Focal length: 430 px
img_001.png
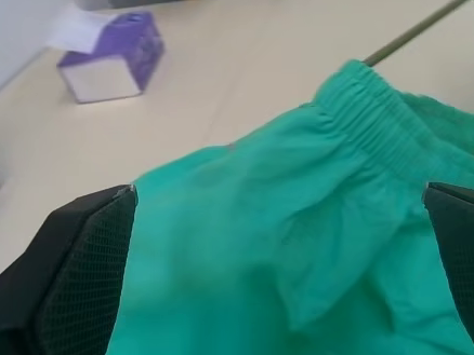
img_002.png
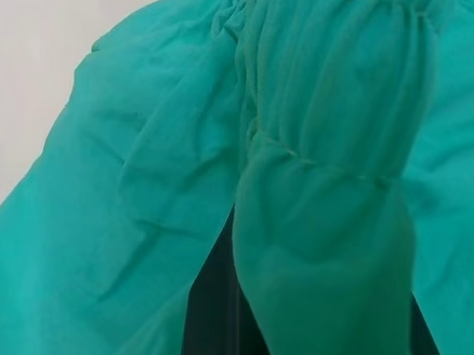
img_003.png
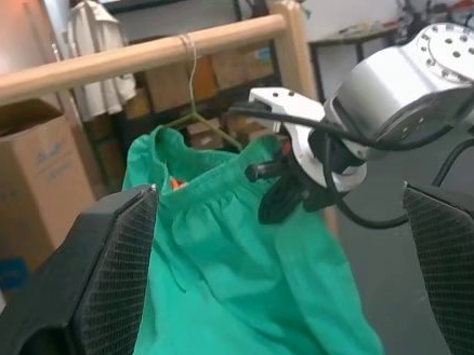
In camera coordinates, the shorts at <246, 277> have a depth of 37.9cm.
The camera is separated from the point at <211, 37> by 44.7cm.
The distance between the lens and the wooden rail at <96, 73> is 40.8cm.
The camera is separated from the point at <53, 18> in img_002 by 23.1cm.
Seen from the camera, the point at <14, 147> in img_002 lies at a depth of 20.4cm.
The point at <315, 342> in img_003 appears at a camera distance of 34.5cm.
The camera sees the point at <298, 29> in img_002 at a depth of 6.4cm.
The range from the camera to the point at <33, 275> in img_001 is 6.4cm.
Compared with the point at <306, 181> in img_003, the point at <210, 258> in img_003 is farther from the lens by 7.9cm.
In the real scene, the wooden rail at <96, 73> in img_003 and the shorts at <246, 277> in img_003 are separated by 23.9cm, point to point.
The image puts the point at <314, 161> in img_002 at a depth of 6.3cm.
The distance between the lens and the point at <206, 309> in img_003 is 37.7cm.
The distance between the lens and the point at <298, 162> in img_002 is 6.3cm.
